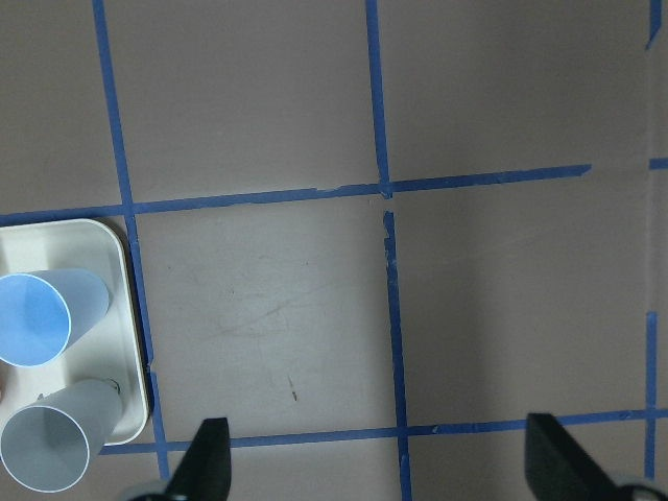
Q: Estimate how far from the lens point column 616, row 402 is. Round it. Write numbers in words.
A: Forty-seven centimetres
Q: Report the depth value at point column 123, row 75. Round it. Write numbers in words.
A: Forty-three centimetres
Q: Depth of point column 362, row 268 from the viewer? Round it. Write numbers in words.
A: Forty-six centimetres
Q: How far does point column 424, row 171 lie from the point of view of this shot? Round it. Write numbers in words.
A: Forty-four centimetres
